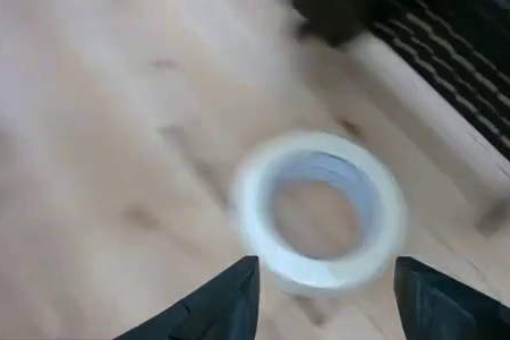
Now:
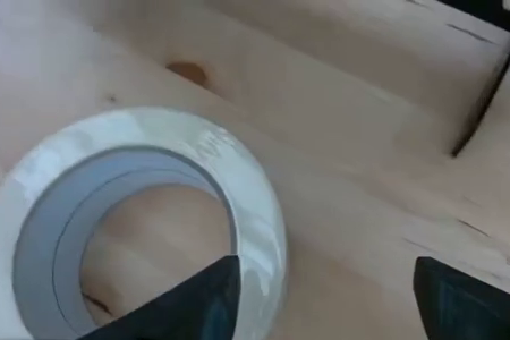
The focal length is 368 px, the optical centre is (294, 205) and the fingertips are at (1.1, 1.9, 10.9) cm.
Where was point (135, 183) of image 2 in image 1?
[316, 174]
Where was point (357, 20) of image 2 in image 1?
[449, 141]
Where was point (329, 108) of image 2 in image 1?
[421, 178]
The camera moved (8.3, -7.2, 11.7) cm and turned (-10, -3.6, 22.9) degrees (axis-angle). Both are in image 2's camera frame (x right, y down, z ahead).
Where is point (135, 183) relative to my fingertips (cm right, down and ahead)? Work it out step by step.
Match in image 1: (316, 174)
Lens distortion: small
Corrected for the turn = (316, 174) rotated by (10, 3.6, -22.9) degrees = (312, 98)
Shift in x = 312 - 135 = 177 px
Pixels from centre = 312 - 294 = 18 px
Depth = (focal length * move right - pixels from centre * move ahead) / shift = (368 * 8.3 - 18 * 11.7) / 177 = (3054.4 - 210.6) / 177 = 2843.8 / 177 = 16.1 cm
Right of the camera = (x - centre x) * depth / focal length = (135 - 294) * 16.1 / 368 = -7.0 cm
Down from the camera = (y - centre y) * depth / focal length = (183 - 205) * 16.1 / 368 = -1.0 cm
Offset = (right, down, depth) - fingertips = (-7.0, -1.0, 16.1) - (1.1, 1.9, 10.9) = (-8.1, -2.9, 5.2) cm
Between the fingers? no
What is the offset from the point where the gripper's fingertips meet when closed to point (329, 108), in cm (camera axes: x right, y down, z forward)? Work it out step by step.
Match in image 1: (421, 178)
Lens distortion: small
Corrected for the turn = (421, 178) rotated by (10, 3.6, -22.9) degrees = (417, 56)
Shift in x = 417 - 329 = 88 px
Pixels from centre = 417 - 294 = 123 px
Depth = (focal length * move right - pixels from centre * move ahead) / shift = (368 * 8.3 - 123 * 11.7) / 88 = (3054.4 - 1439.1) / 88 = 1615.3 / 88 = 18.4 cm
Right of the camera = (x - centre x) * depth / focal length = (329 - 294) * 18.4 / 368 = 1.8 cm
Down from the camera = (y - centre y) * depth / focal length = (108 - 205) * 18.4 / 368 = -4.8 cm
Offset = (right, down, depth) - fingertips = (1.8, -4.8, 18.4) - (1.1, 1.9, 10.9) = (0.7, -6.7, 7.5) cm
Between the fingers? no
